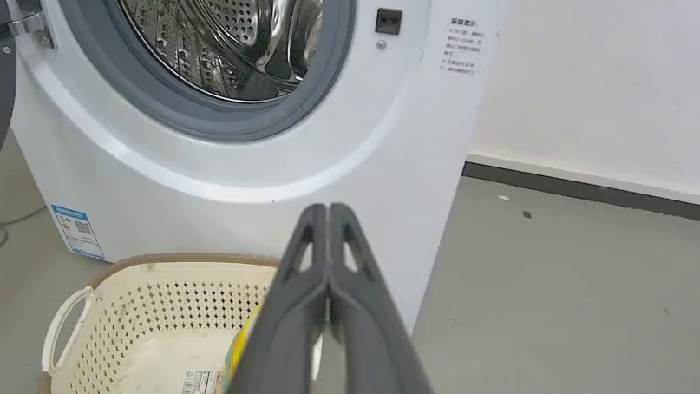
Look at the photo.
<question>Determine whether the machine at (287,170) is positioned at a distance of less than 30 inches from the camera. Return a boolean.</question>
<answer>true</answer>
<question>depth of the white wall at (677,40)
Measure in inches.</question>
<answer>The distance from the camera to the white wall at (677,40) comes out to 31.1 inches.</answer>
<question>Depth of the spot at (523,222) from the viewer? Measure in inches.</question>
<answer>The depth of the spot at (523,222) is 37.3 inches.</answer>
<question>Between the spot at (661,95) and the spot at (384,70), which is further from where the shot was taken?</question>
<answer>Between the spot at (384,70) and the spot at (661,95), the object deeper in the scene is the spot at (661,95).</answer>
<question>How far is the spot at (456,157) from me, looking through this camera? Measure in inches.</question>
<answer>The camera is separated from the spot at (456,157) by 17.4 inches.</answer>
